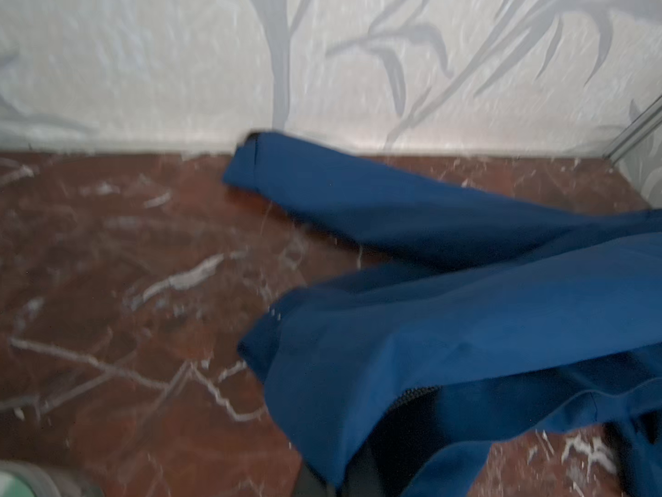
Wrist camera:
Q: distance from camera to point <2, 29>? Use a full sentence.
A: Looking through the camera, point <2, 29> is about 321 millimetres away.
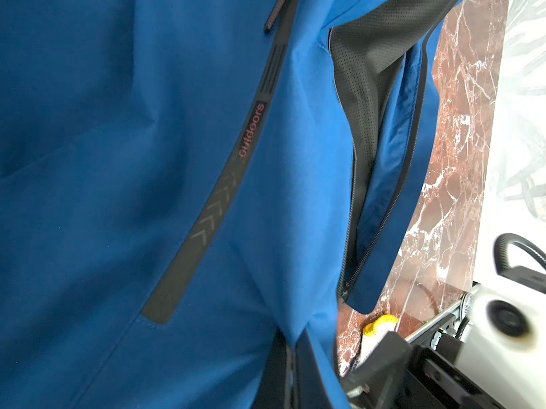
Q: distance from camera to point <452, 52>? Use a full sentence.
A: Looking through the camera, point <452, 52> is about 366 millimetres away.
